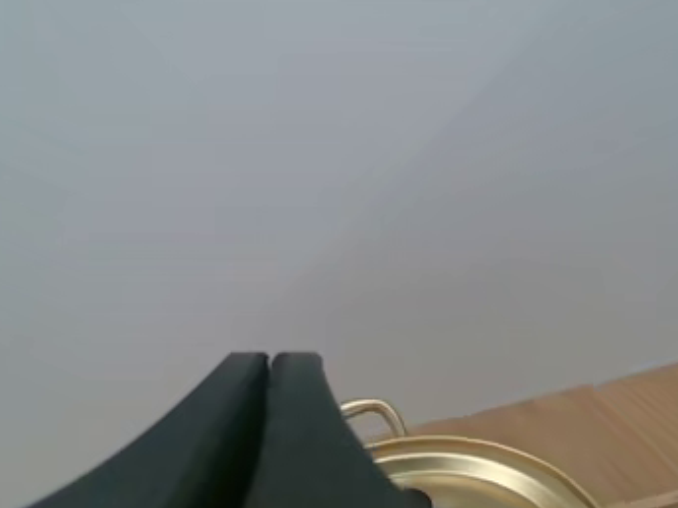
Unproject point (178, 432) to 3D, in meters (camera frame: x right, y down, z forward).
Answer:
(-0.019, 0.021, 0.095)

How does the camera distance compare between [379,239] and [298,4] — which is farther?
[379,239]

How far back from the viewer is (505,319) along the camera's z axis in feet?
1.74

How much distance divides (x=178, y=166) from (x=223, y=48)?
0.08m

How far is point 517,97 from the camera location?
47.6cm

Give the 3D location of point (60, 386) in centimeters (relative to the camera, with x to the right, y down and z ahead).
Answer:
(-17.7, 8.4, 49.5)

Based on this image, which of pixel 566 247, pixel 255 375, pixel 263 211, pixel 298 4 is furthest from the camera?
pixel 566 247

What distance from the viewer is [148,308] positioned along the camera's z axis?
486mm

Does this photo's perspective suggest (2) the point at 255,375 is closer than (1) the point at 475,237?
Yes

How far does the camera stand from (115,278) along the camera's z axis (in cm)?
47.6

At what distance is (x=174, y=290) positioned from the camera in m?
0.48

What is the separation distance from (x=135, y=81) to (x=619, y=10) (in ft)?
0.98

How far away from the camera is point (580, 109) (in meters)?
0.48

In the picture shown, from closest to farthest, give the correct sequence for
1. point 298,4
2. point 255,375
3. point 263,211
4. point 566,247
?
point 255,375, point 298,4, point 263,211, point 566,247

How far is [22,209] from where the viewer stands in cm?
45.2

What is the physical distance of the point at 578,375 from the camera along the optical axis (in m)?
0.55

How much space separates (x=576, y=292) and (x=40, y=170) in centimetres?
35.7

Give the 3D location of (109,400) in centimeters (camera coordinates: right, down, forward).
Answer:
(-14.8, 9.4, 50.4)

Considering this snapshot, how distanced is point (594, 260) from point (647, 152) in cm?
8.1

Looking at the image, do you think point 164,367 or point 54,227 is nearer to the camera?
point 54,227

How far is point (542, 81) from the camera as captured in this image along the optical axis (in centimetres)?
47.5

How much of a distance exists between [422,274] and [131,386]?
0.20 m

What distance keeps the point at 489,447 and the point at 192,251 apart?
21.3 centimetres
